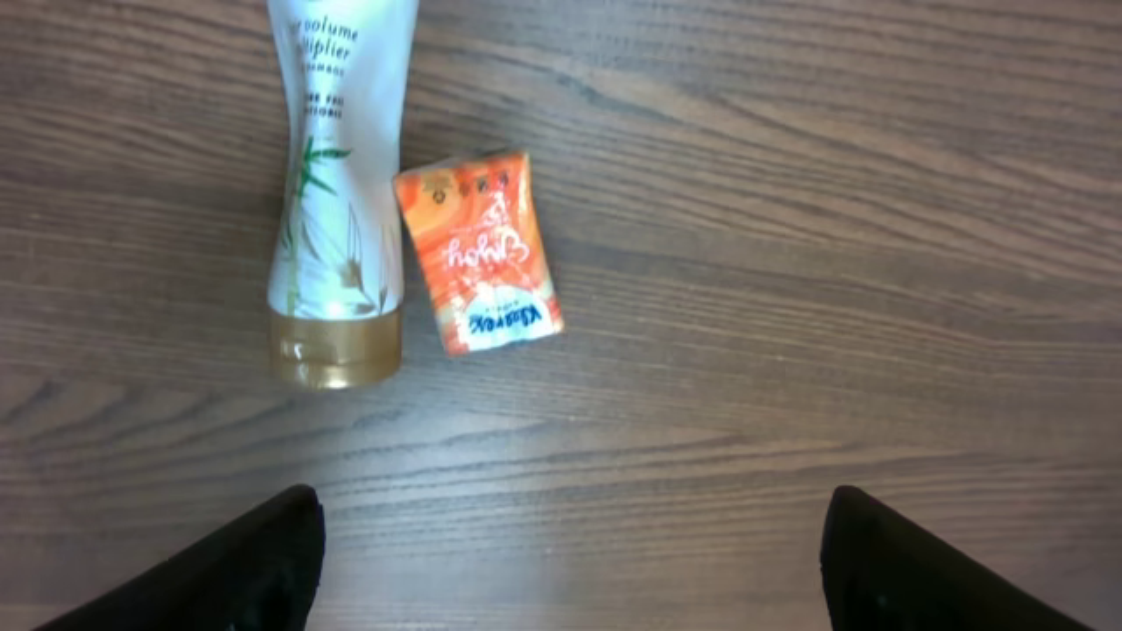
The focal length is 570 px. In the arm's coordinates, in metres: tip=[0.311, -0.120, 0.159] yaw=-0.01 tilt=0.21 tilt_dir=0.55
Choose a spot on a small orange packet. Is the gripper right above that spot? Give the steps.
Small orange packet: at (465, 200)
Where the gripper would land: (497, 285)
Gap right in the image ≈ -0.010 m
Gap up in the image ≈ 0.033 m
Image right, in the arm's axes = (cos(yaw), sin(yaw)) = (cos(-0.01), sin(-0.01)) = (1.000, -0.010)
Image up, in the arm's axes = (-sin(yaw), cos(yaw)) = (0.010, 1.000)
Move = gap right * image right + gap up * image up = -0.010 * (1.000, -0.010) + 0.033 * (0.010, 1.000) = (-0.010, 0.033) m
Target = tip + move = (0.311, -0.120) + (-0.010, 0.033) = (0.301, -0.087) m
Distance to move = sqrt((-0.010)^2 + 0.033^2) = 0.034 m
Lined up (within 0.02 m)? 0.034 >= 0.02, so no
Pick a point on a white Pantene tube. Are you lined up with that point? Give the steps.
White Pantene tube: at (344, 37)
Where the gripper would land: (497, 285)
Gap right in the image ≈ -0.044 m
Gap up in the image ≈ 0.085 m
Image right, in the arm's axes = (cos(yaw), sin(yaw)) = (cos(-0.01), sin(-0.01)) = (1.000, -0.010)
Image up, in the arm's axes = (-sin(yaw), cos(yaw)) = (0.010, 1.000)
Move = gap right * image right + gap up * image up = -0.044 * (1.000, -0.010) + 0.085 * (0.010, 1.000) = (-0.043, 0.085) m
Target = tip + move = (0.311, -0.120) + (-0.043, 0.085) = (0.268, -0.035) m
Distance to move = sqrt((-0.043)^2 + 0.085^2) = 0.095 m
Lined up (within 0.02 m)? 0.095 >= 0.02, so no
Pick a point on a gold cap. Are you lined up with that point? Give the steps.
Gold cap: at (333, 356)
Where the gripper would land: (497, 285)
Gap right in the image ≈ -0.059 m
Gap up in the image ≈ -0.018 m
Image right, in the arm's axes = (cos(yaw), sin(yaw)) = (cos(-0.01), sin(-0.01)) = (1.000, -0.010)
Image up, in the arm's axes = (-sin(yaw), cos(yaw)) = (0.010, 1.000)
Move = gap right * image right + gap up * image up = -0.059 * (1.000, -0.010) + (-0.018) * (0.010, 1.000) = (-0.059, -0.017) m
Target = tip + move = (0.311, -0.120) + (-0.059, -0.017) = (0.252, -0.137) m
Distance to move = sqrt((-0.059)^2 + (-0.017)^2) = 0.061 m
Lined up (within 0.02 m)? 0.061 >= 0.02, so no
